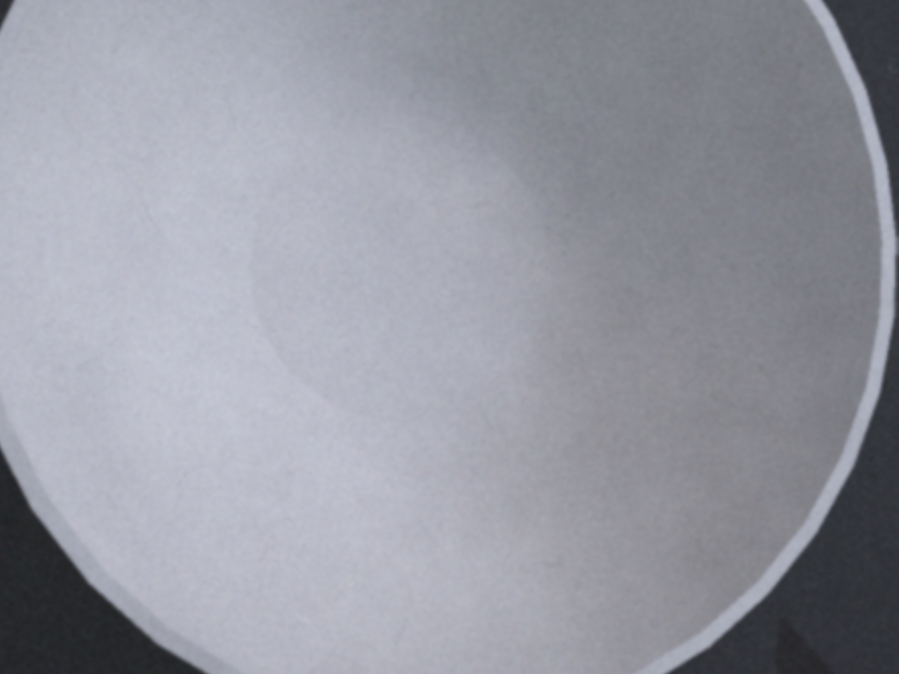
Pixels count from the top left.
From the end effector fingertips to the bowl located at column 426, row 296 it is one hundred twenty-one millimetres.
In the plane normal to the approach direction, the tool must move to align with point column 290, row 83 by twenty millimetres to the left and fifty-four millimetres up.
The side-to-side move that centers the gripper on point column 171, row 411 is forty-two millimetres to the left.
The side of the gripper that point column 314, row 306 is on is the left.
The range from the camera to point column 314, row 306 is two hundred twenty-three millimetres.
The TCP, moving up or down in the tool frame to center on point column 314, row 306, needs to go seven millimetres up.
